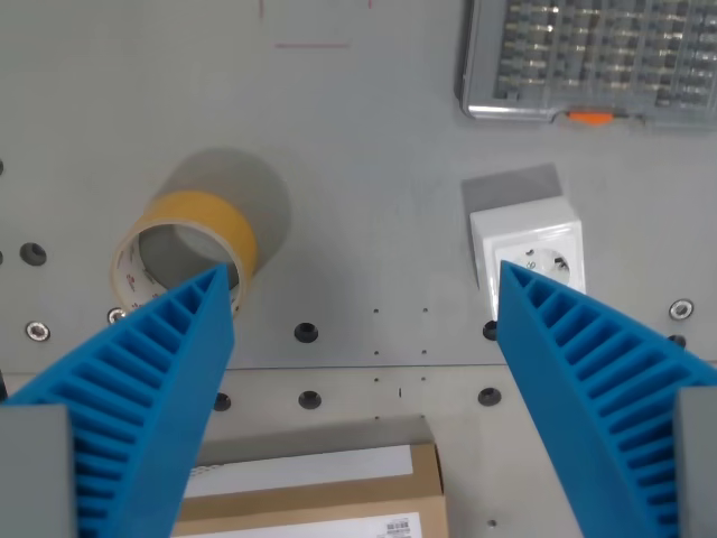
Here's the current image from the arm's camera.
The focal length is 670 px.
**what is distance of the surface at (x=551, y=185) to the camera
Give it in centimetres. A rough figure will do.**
46 centimetres

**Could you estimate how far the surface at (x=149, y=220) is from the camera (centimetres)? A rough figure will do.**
42 centimetres

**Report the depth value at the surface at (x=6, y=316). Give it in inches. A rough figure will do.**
19 inches

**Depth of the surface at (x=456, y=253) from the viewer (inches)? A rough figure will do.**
19 inches

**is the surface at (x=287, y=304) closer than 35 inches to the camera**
yep

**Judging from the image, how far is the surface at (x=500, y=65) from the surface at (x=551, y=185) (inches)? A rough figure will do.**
4 inches

